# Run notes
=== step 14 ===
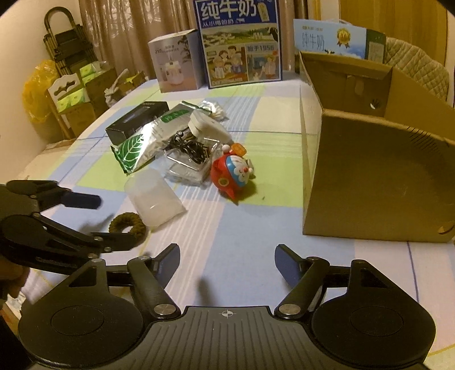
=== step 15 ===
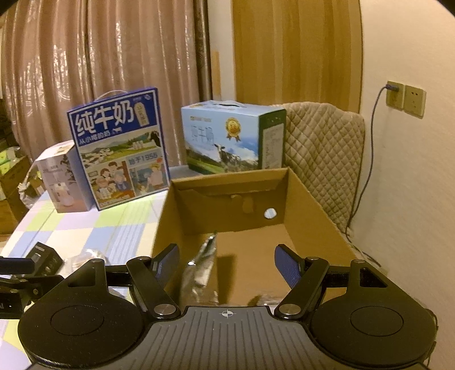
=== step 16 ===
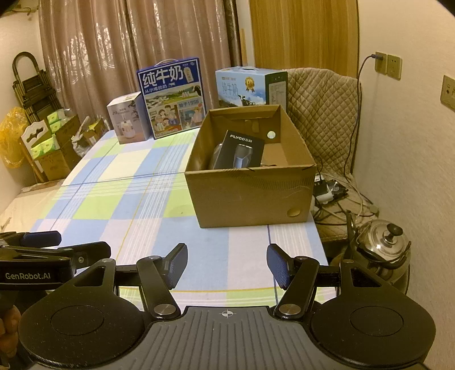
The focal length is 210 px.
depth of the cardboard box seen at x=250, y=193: 0.351 m
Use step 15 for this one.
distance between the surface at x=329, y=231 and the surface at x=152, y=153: 0.441 m
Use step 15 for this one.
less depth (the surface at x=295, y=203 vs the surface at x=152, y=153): the surface at x=295, y=203
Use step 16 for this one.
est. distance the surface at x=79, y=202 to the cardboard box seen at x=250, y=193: 0.522 m
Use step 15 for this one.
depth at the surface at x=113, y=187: 0.497 m
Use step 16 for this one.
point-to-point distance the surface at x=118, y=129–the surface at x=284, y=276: 0.860 m
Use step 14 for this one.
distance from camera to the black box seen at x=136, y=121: 0.376 m
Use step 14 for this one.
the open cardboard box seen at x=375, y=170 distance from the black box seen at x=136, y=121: 0.401 m
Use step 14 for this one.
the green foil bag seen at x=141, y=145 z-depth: 0.331 m
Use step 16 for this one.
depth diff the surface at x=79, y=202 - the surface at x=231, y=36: -0.740 m
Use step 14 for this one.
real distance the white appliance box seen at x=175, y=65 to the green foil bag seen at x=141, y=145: 0.353 m
